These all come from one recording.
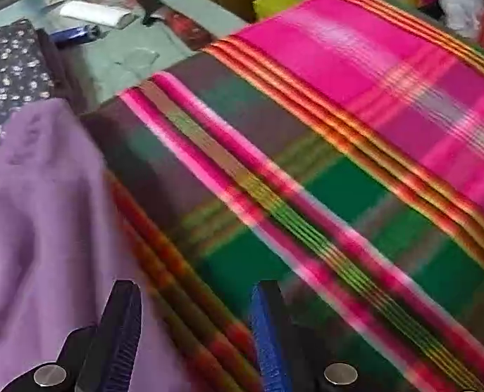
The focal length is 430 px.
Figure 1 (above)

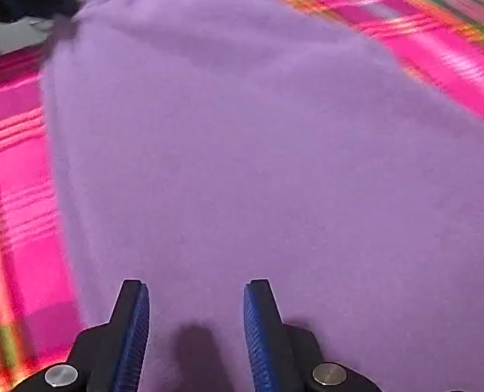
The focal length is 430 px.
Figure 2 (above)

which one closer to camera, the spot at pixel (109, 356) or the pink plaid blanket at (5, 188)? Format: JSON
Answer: {"result": "spot at pixel (109, 356)"}
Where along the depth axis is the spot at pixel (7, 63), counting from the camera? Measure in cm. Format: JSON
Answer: {"result_cm": 27.5}
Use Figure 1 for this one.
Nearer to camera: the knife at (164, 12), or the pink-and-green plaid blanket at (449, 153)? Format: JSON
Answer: {"result": "pink-and-green plaid blanket"}
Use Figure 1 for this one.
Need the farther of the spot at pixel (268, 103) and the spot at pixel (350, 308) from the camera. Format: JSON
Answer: {"result": "spot at pixel (268, 103)"}
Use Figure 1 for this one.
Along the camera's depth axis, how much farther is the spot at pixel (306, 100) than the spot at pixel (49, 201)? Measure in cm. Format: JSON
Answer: {"result_cm": 7.5}
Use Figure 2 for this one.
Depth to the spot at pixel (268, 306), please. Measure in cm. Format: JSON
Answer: {"result_cm": 10.6}
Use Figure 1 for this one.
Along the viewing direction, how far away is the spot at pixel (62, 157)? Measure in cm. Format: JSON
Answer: {"result_cm": 22.8}
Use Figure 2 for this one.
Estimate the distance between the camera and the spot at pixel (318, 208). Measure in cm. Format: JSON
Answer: {"result_cm": 17.9}
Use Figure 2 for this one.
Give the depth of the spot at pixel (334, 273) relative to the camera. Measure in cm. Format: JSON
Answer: {"result_cm": 16.0}
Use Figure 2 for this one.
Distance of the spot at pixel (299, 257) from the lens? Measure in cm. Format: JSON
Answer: {"result_cm": 16.5}
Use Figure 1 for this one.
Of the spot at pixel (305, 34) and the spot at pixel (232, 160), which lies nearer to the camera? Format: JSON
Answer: {"result": "spot at pixel (232, 160)"}
